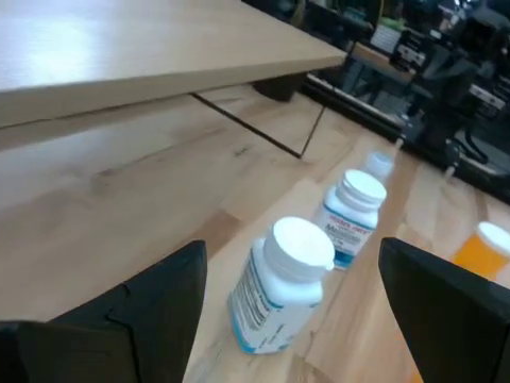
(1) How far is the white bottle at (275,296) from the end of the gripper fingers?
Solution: Looks like 9.2 cm.
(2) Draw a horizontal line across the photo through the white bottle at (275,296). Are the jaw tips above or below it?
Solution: In the photo, the jaw tips are above the white bottle at (275,296).
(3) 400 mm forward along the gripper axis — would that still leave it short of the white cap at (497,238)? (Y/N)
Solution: N
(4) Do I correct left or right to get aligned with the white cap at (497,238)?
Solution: Hmm, right.
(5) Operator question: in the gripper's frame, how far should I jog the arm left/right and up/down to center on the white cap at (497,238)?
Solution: It's 22.3 cm right and 10.0 cm down in the gripper's frame.
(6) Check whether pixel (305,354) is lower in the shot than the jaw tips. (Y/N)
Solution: Y.
